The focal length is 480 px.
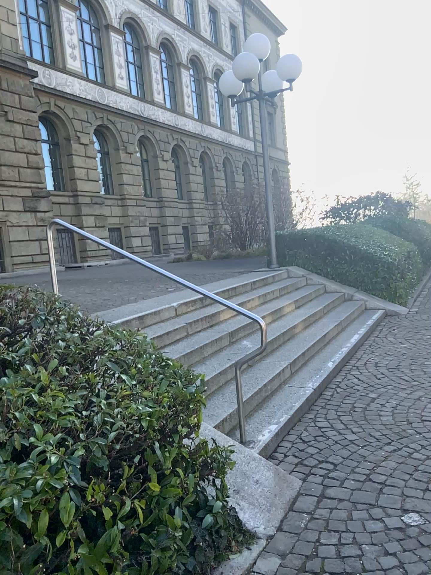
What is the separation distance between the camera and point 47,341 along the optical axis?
2.37 m

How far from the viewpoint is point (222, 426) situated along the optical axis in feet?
11.2

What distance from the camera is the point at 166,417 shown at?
7.25 ft

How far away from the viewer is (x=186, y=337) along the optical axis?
4777 millimetres

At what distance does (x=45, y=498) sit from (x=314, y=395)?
3178mm

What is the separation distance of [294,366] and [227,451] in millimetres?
2536

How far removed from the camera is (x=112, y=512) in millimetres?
1874

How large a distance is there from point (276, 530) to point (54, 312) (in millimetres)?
1686

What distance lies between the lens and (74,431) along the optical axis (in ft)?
6.00

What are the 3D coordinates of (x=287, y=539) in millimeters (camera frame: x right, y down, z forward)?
(375, 1326, 2463)

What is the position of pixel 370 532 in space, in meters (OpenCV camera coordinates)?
(0.80, 1.29, 2.45)

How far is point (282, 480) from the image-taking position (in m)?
3.01

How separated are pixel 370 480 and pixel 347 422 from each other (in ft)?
2.88

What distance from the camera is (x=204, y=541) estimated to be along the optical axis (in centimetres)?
222

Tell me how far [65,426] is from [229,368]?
2591 millimetres

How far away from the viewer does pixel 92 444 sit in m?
1.80

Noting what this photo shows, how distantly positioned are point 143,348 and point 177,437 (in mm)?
562

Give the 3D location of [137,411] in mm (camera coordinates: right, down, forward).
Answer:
(-334, 559, 2061)
